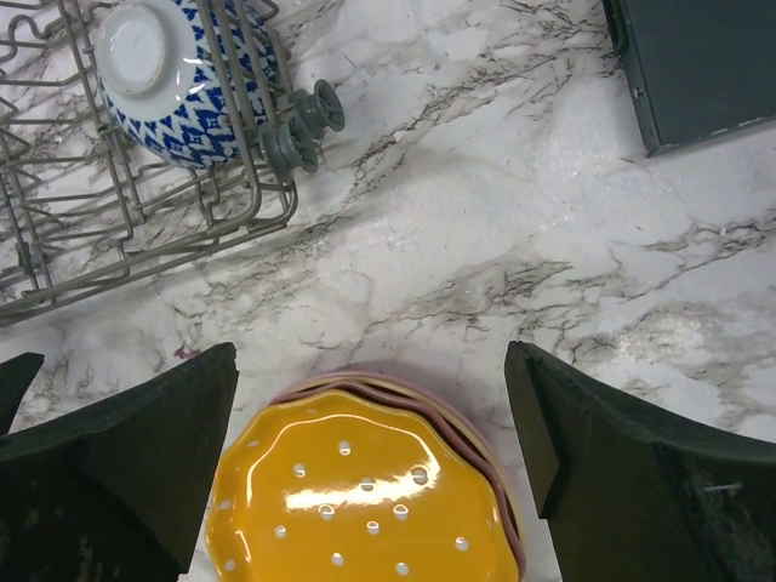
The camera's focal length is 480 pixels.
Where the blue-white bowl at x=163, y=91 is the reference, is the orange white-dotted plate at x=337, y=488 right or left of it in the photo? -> Right
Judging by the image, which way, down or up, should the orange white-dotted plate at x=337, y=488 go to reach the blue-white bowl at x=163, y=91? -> Up
